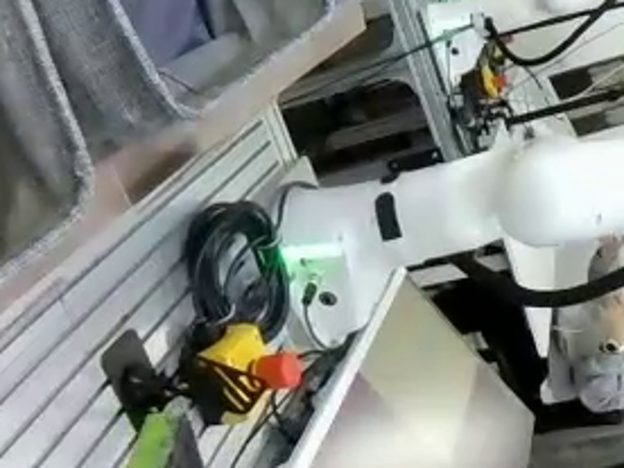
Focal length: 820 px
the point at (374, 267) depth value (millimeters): 1002
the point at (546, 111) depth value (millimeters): 2518
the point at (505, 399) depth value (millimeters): 1344
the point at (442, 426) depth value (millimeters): 1138
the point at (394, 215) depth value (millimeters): 955
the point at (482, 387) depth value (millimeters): 1295
